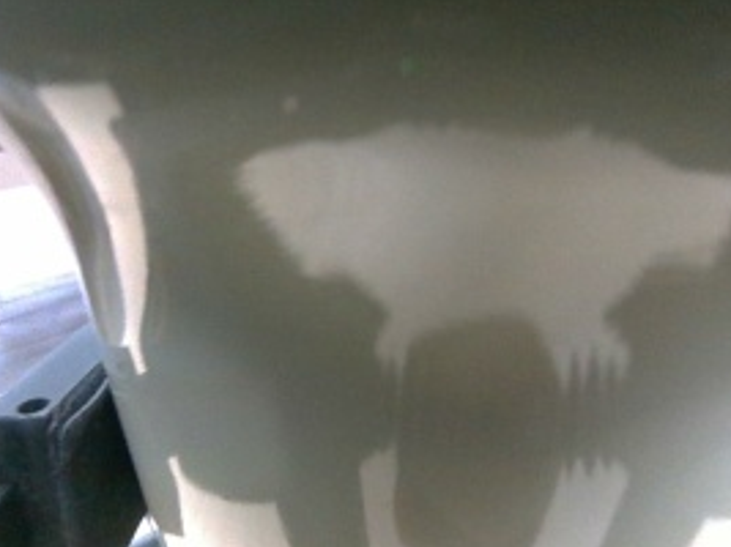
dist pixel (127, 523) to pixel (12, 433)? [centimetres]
about 2.1 centimetres
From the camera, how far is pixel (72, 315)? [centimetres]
about 210.6 centimetres
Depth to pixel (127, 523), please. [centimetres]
about 7.8 centimetres
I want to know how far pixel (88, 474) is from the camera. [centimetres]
about 7.0 centimetres
